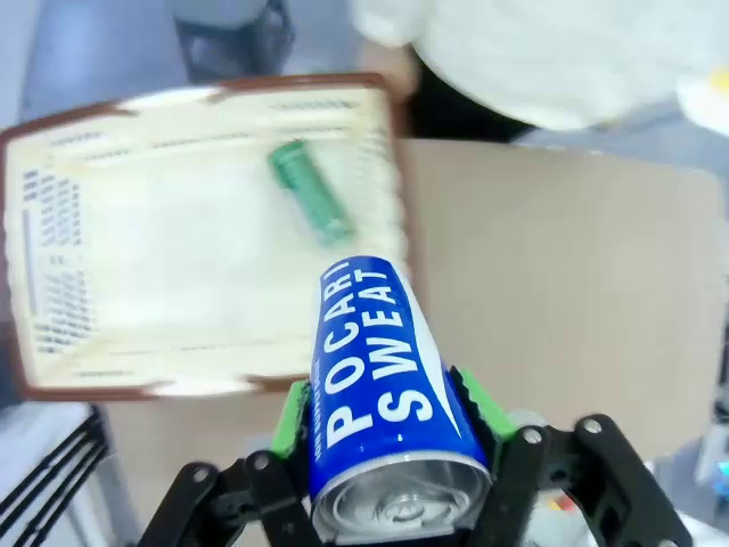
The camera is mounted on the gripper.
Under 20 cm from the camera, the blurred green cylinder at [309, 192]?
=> no
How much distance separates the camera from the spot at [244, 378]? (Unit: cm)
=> I'd estimate 33.0 cm.
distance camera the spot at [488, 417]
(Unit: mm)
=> It's about 116 mm away.
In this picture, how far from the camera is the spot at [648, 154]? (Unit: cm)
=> Close to 134.7 cm.
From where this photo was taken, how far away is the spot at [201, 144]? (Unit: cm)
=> Estimated at 44.3 cm.
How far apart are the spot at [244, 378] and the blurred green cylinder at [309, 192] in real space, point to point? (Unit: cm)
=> Roughly 22.7 cm.
